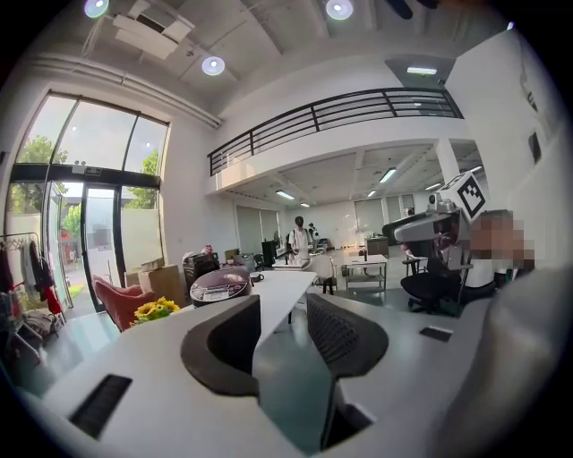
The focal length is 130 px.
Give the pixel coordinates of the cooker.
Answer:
[219,285]

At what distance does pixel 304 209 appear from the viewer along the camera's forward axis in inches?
230.22

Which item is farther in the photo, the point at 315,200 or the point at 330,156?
the point at 315,200

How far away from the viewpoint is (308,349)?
106.3 centimetres

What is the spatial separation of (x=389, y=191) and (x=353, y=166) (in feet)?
9.039

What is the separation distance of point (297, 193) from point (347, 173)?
1914 millimetres

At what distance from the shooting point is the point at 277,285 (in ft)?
3.190

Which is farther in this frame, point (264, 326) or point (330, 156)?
point (330, 156)

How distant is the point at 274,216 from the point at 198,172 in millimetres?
3561

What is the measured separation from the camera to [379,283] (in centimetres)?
223.9

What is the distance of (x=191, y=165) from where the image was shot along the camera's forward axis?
10.061 feet

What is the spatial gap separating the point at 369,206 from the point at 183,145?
6.554 m

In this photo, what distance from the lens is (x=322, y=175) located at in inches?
143.52

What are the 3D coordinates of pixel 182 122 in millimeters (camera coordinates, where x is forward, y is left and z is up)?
(2664, 2813, 3033)

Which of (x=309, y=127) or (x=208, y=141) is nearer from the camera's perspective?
(x=309, y=127)

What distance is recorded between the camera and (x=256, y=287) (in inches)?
38.42

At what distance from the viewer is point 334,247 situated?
5.457 meters

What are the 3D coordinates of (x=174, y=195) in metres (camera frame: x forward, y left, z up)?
(2.675, 2.579, 0.820)
